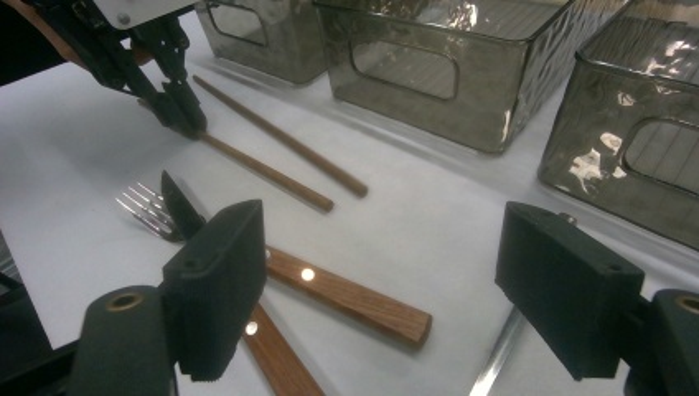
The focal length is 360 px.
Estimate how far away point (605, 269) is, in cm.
6.5
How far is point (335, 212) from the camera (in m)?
0.22
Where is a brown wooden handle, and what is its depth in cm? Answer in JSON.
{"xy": [289, 378], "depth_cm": 14.5}
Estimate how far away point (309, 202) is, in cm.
22.6
